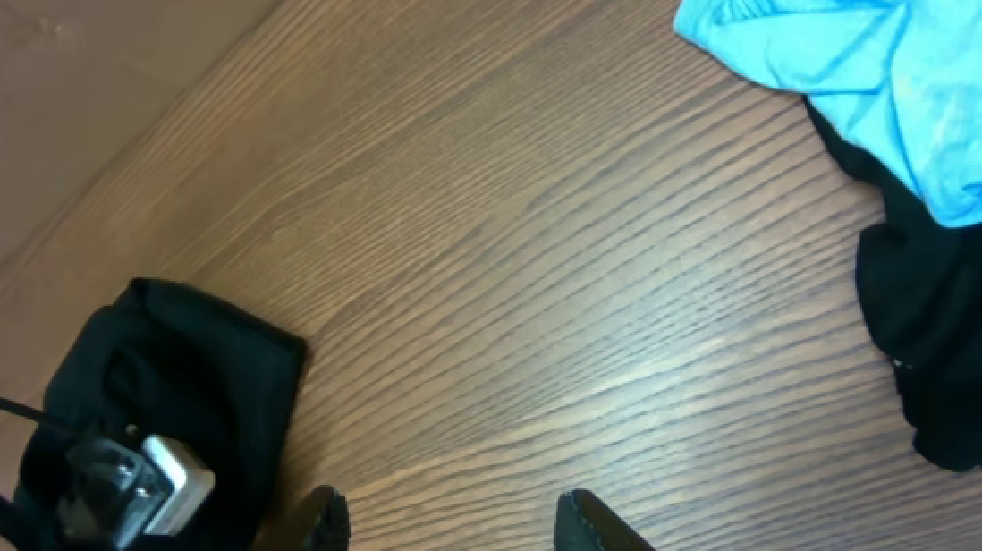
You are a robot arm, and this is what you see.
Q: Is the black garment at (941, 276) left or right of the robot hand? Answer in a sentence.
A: For alignment with the black garment at (941, 276), the direction of travel is right.
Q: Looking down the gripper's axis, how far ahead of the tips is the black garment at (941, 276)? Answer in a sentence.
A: Along the gripper's pointing direction, the black garment at (941, 276) lies ahead of the fingertips by 148mm.
